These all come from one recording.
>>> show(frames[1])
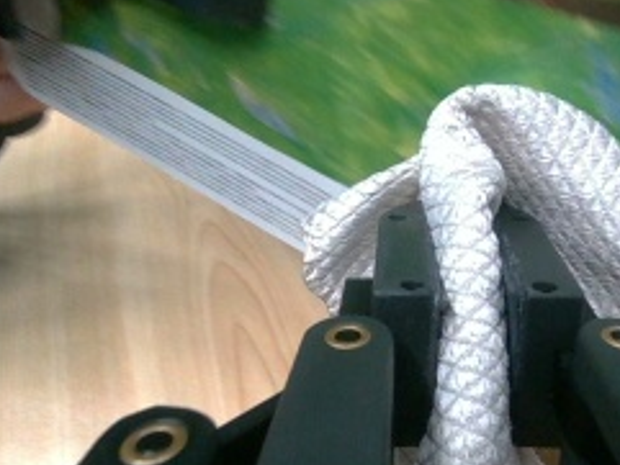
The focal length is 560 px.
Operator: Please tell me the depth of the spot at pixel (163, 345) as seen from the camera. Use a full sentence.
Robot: The distance between the camera and the spot at pixel (163, 345) comes out to 25.3 cm.
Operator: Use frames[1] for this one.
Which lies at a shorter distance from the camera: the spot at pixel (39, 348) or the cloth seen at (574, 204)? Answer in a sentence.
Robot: Of the spot at pixel (39, 348) and the cloth seen at (574, 204), nearest the camera position is the cloth seen at (574, 204).
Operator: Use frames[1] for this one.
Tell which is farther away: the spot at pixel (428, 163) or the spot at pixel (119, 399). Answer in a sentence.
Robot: Depth comparison of the spot at pixel (428, 163) and the spot at pixel (119, 399): the farther is the spot at pixel (119, 399).
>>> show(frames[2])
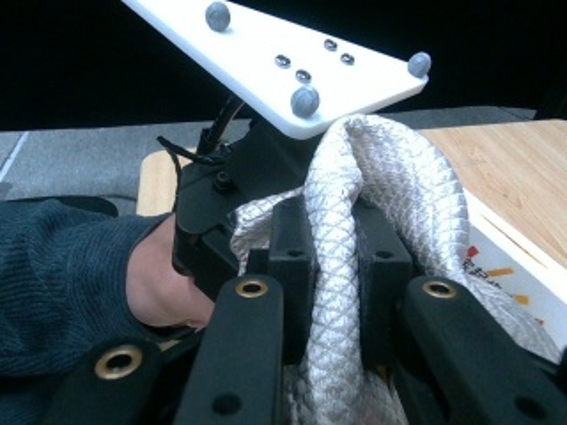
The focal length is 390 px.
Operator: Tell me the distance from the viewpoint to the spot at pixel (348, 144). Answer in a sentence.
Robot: The spot at pixel (348, 144) is at a depth of 9.8 cm.
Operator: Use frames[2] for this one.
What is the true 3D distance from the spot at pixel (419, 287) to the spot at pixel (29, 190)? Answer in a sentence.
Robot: The straight-line distance between the spot at pixel (419, 287) and the spot at pixel (29, 190) is 138.5 cm.
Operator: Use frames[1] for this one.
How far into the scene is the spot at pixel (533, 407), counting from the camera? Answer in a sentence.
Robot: Judging by eye, the spot at pixel (533, 407) is 7.5 cm from the camera.
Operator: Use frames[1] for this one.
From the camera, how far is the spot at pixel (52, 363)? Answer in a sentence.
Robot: From where the picture was taken, the spot at pixel (52, 363) is about 25.6 cm away.
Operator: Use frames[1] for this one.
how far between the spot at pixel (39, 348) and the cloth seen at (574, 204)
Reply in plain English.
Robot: Straight-line distance, the spot at pixel (39, 348) to the cloth seen at (574, 204): 24.1 cm.
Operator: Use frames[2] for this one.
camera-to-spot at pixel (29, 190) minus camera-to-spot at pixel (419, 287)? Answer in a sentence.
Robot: Seen from the camera, the spot at pixel (29, 190) lies further off than the spot at pixel (419, 287) by about 111.8 cm.
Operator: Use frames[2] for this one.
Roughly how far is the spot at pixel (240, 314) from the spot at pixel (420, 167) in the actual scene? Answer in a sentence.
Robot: From the spot at pixel (240, 314) to the spot at pixel (420, 167) it is 6.0 cm.
